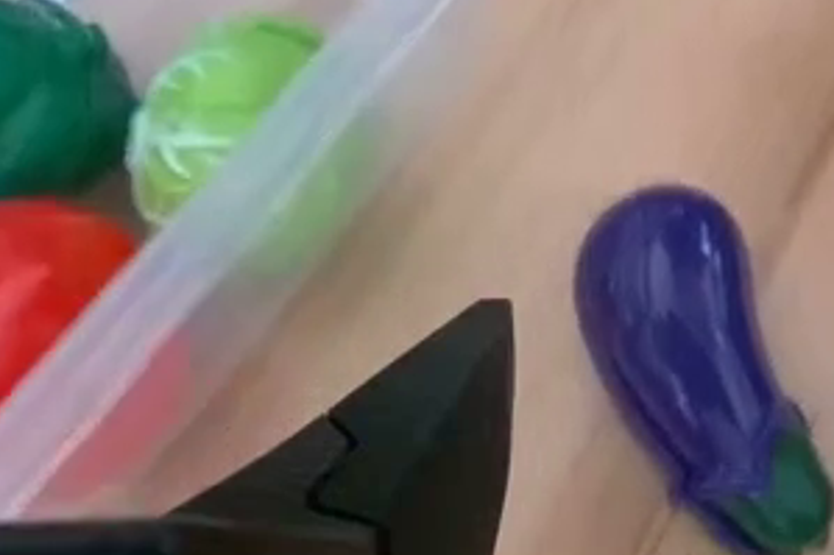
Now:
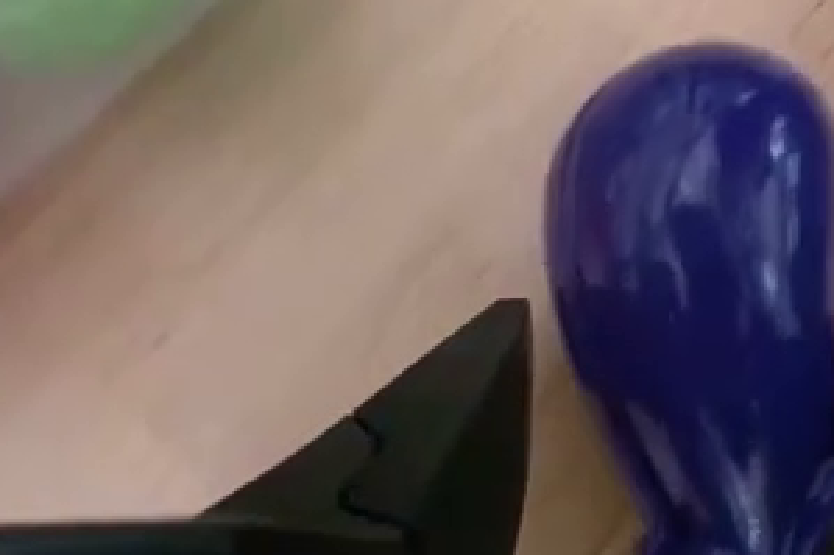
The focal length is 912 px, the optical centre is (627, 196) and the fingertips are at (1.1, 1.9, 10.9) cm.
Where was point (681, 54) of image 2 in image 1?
[636, 195]
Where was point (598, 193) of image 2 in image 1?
[604, 291]
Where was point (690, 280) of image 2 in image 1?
[669, 330]
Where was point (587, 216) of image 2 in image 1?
[602, 307]
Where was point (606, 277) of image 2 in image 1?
[624, 341]
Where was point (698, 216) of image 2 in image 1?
[665, 289]
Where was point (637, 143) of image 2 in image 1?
[618, 253]
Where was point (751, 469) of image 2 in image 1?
[726, 428]
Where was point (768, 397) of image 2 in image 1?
[731, 394]
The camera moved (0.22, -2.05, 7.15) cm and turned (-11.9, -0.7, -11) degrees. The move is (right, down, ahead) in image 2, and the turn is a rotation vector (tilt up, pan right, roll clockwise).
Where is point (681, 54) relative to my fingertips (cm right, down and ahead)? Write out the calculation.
In image 1: (636, 195)
Lens distortion: small
Without the rotation = (636, 195) rotated by (11.9, 0.7, 11) degrees = (666, 7)
Parallax in y = 7 - 54 = -47 px
Pixels from centre = 7 - 196 = -189 px
Depth = (focal length * move down - pixels from centre * move ahead) / parallax = (912 * (-2.05) - (-189) * 7.15) / (-47) = (-1869.6 - (-1351.35)) / (-47) = -518.25 / (-47) = 11.0 cm
Right of the camera = (x - centre x) * depth / focal length = (681 - 627) * 11.0 / 912 = 0.7 cm
Down from the camera = (y - centre y) * depth / focal length = (54 - 196) * 11.0 / 912 = -1.7 cm
From the fingertips = (right, down, depth) - fingertips = (0.7, -1.7, 11.0) - (1.1, 1.9, 10.9) = (-0.4, -3.6, 0.1) cm
Between the fingers? no
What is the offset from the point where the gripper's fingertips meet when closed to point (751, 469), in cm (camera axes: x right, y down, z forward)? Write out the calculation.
In image 1: (726, 428)
Lens distortion: small
Without the rotation = (726, 428) rotated by (11.9, 0.7, 11) degrees = (707, 250)
Parallax in y = 250 - 469 = -219 px
Pixels from centre = 250 - 196 = 54 px
Depth = (focal length * move down - pixels from centre * move ahead) / parallax = (912 * (-2.05) - 54 * 7.15) / (-219) = (-1869.6 - 386.1) / (-219) = -2255.7 / (-219) = 10.3 cm
Right of the camera = (x - centre x) * depth / focal length = (751 - 627) * 10.3 / 912 = 1.4 cm
Down from the camera = (y - centre y) * depth / focal length = (469 - 196) * 10.3 / 912 = 3.1 cm
From the fingertips = (right, down, depth) - fingertips = (1.4, 3.1, 10.3) - (1.1, 1.9, 10.9) = (0.3, 1.2, -0.6) cm
Between the fingers? yes
